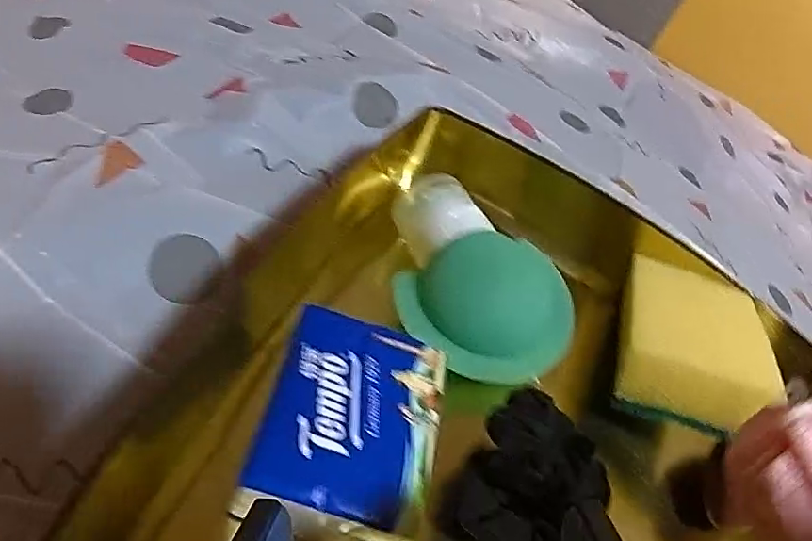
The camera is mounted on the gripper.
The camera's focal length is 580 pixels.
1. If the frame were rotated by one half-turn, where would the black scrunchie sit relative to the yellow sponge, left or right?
right
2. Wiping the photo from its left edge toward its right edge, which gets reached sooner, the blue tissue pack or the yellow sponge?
the blue tissue pack
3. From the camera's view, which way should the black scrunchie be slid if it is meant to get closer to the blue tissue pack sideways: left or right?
left
